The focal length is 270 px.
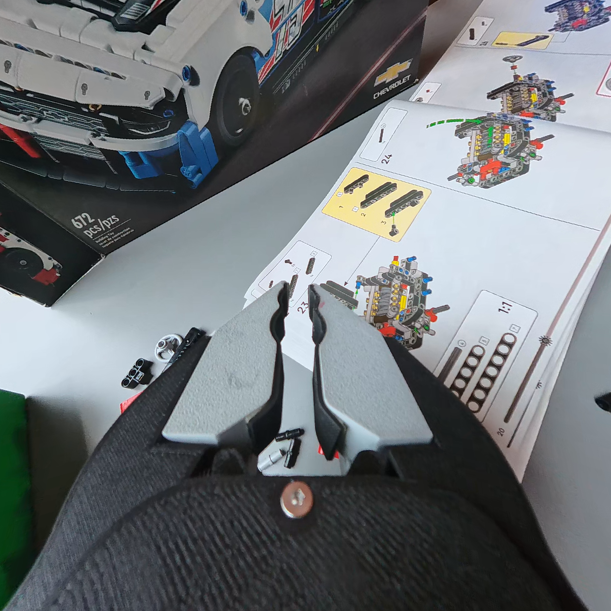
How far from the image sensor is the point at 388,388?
7.6cm

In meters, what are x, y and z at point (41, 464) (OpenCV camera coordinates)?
(-0.188, 0.113, 0.186)

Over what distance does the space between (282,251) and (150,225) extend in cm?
14.5

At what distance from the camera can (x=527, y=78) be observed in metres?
0.268

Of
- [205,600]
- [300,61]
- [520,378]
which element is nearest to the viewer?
[205,600]

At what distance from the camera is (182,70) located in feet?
0.658

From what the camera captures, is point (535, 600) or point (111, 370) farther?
point (111, 370)

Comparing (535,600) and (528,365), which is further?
(528,365)

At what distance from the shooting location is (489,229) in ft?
0.651

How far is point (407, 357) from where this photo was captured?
0.287 feet

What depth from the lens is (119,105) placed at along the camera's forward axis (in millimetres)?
196

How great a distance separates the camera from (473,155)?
0.218 meters

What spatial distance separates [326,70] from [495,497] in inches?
12.65

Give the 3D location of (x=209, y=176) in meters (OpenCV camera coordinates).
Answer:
(-0.094, -0.127, 0.265)

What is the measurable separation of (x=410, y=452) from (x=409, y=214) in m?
0.200

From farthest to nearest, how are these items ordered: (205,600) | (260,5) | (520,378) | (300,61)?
(300,61)
(260,5)
(520,378)
(205,600)

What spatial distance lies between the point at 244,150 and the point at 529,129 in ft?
0.779

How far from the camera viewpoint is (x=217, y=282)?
23.2 cm

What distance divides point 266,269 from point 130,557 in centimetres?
20.0

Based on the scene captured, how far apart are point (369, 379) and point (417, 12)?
0.346m

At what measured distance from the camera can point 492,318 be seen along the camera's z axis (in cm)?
17.5

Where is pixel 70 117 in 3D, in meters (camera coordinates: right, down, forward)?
(-0.163, -0.130, 0.187)
